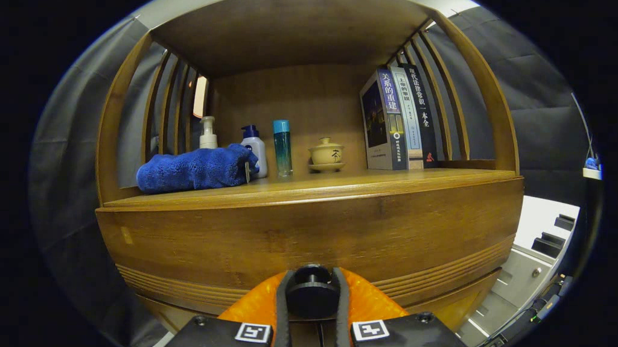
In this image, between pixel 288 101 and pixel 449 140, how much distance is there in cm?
43.0

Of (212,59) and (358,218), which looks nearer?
(358,218)

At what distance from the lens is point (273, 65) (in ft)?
1.733

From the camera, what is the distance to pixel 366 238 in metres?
0.135

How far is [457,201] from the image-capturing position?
136 mm

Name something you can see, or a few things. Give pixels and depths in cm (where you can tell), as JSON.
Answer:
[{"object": "drawer", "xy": [308, 240], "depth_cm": 13.5}, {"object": "pump bottle", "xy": [207, 134], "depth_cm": 45.7}, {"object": "blue towel", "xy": [195, 168], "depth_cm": 23.8}, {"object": "white bottle", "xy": [256, 152]}, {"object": "teal bottle", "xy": [282, 146], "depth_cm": 47.5}, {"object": "lidded cup", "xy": [326, 152], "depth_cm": 45.1}]

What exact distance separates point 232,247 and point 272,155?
42.3cm

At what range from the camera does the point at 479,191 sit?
136 mm

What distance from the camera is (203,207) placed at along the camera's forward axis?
0.138 metres

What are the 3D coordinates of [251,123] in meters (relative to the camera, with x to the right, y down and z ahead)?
(-0.164, -0.170, 0.541)

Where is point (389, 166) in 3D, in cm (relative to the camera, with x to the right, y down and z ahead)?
(15.4, -1.8, 35.7)

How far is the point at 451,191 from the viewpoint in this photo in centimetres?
13.6

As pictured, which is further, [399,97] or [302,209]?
[399,97]

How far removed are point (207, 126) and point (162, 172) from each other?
11.09 inches

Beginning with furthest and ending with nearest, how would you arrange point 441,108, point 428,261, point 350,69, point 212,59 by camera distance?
point 350,69
point 212,59
point 441,108
point 428,261

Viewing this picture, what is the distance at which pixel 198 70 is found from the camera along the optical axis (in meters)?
0.451

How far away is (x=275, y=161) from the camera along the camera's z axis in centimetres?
53.7

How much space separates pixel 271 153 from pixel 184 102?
1.001 ft
